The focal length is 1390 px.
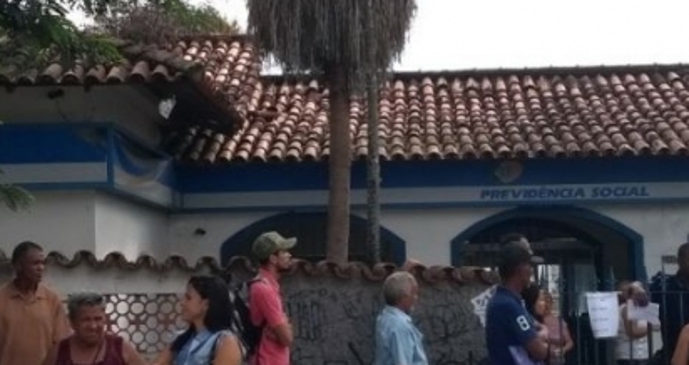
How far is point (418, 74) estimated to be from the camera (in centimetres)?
2095

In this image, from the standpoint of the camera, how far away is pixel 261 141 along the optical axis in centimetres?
1827

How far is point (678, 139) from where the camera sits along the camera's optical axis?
1776 cm

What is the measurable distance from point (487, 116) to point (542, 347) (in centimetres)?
1182

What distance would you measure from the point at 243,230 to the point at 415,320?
29.7ft

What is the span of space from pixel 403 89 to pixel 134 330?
12009mm

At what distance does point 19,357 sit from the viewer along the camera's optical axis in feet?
26.7

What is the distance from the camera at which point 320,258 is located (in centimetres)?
1867

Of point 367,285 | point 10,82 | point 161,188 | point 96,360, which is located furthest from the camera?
point 161,188

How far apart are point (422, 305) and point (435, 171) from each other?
8802 millimetres

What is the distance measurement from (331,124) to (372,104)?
52cm

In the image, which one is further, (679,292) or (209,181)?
(209,181)

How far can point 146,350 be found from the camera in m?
9.13

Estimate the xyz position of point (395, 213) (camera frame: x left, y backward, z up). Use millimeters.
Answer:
(-665, -18238, -408)

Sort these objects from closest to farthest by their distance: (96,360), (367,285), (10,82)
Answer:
1. (96,360)
2. (367,285)
3. (10,82)

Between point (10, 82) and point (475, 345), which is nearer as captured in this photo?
point (475, 345)

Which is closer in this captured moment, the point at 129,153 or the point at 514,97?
the point at 129,153

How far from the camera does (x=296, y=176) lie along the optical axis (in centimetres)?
1814

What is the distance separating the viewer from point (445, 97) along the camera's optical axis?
20.2 m

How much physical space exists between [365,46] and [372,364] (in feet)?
20.3

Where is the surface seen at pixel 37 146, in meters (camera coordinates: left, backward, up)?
(3.11, -14.13, 0.36)

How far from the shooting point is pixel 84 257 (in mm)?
9034

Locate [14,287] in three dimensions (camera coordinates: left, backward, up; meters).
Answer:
(1.95, -8.16, -0.62)
